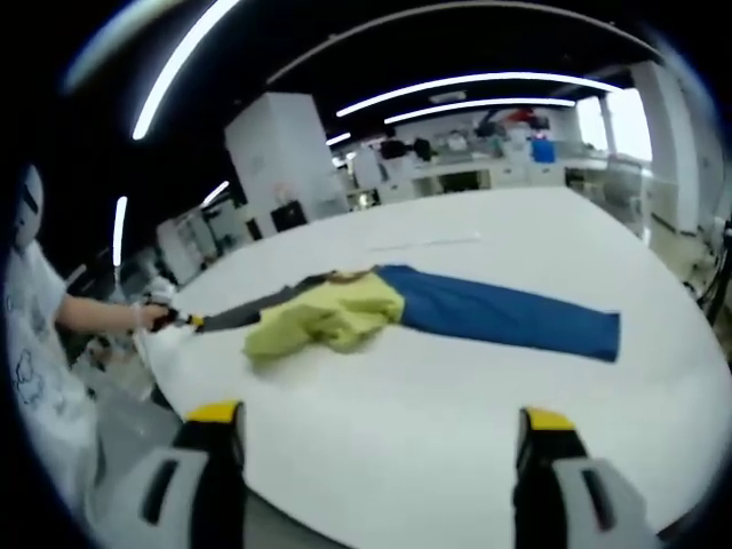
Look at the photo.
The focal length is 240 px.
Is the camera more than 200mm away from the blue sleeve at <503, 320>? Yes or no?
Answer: Yes
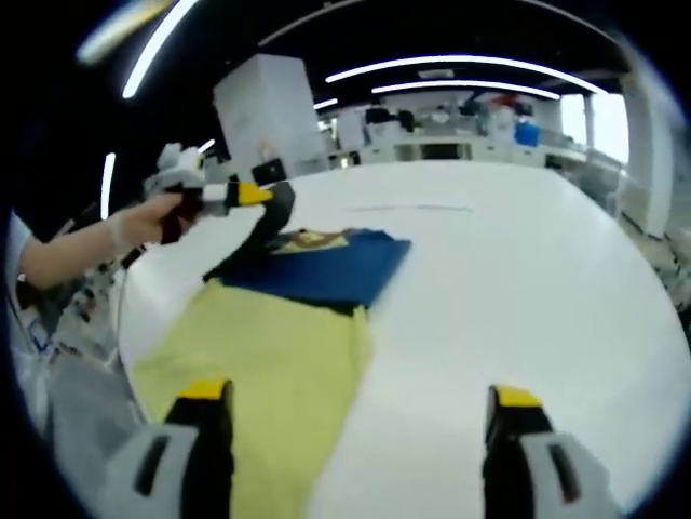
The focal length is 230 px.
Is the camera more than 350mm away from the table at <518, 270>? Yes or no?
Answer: No
